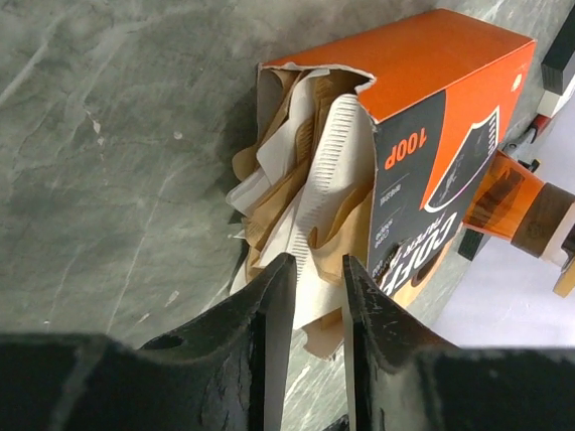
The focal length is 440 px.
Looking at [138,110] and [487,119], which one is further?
[487,119]

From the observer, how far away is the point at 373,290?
105mm

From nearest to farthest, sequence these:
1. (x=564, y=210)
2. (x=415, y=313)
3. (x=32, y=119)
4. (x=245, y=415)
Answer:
(x=245, y=415), (x=32, y=119), (x=564, y=210), (x=415, y=313)

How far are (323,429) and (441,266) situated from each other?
0.878 ft

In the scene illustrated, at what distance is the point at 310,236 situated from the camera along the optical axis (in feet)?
0.541

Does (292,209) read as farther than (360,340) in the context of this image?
Yes

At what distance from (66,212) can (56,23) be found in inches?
1.98

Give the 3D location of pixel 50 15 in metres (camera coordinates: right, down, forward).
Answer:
(-0.051, -0.044, 0.099)

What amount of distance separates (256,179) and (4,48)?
0.270 feet

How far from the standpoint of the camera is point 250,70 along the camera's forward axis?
14.9 centimetres

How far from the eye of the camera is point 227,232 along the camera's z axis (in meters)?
0.187

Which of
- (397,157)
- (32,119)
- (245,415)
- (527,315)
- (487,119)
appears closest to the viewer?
(245,415)

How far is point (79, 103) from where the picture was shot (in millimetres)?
114

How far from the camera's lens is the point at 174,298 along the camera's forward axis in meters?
0.183

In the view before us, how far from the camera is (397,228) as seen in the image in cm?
17.4

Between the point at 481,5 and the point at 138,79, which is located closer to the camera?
the point at 138,79

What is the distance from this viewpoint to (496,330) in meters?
0.864

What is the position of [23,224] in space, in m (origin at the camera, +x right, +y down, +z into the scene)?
(-0.068, 0.002, 0.120)

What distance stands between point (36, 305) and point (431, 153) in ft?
0.464

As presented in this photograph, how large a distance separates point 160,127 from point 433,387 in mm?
121

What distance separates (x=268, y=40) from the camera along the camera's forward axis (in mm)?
149

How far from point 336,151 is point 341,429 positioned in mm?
585

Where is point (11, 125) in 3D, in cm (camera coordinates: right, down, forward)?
(-6.3, -2.1, 10.6)
